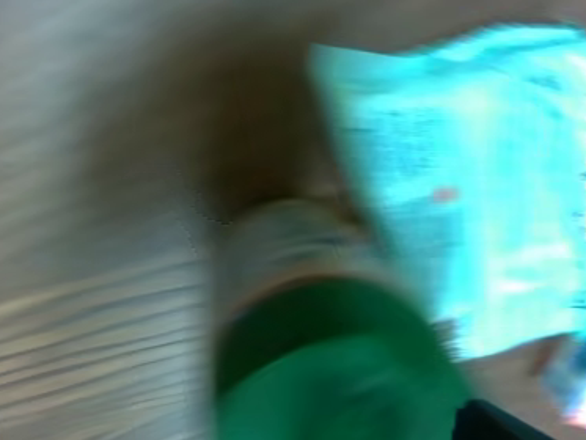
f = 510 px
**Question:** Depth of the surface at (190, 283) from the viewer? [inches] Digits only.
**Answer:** 7.2

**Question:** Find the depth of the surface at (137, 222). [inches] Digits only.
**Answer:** 6.7

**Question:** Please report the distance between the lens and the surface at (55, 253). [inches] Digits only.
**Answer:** 6.7

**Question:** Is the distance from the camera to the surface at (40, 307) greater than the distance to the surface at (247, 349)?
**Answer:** yes

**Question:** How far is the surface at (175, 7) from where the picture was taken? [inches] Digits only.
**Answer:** 5.8

